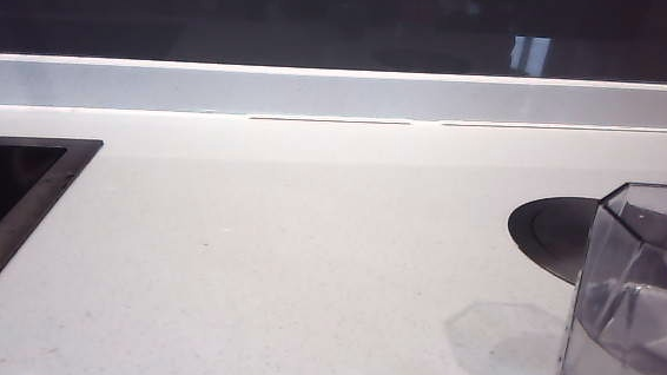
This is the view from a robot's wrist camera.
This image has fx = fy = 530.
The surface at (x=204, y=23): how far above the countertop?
Approximately 9.9cm
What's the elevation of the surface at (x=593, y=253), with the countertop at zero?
Approximately 8.6cm
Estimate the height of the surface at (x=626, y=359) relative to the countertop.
Approximately 6.1cm
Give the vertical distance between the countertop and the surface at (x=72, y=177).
Approximately 0.0cm
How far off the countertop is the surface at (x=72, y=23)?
Approximately 9.2cm
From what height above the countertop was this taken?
Approximately 18.5cm
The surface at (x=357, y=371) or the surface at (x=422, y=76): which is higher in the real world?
The surface at (x=422, y=76)
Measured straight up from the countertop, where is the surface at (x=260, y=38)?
Approximately 8.6cm
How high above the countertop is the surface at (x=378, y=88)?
Approximately 3.9cm
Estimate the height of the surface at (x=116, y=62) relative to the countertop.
Approximately 5.5cm
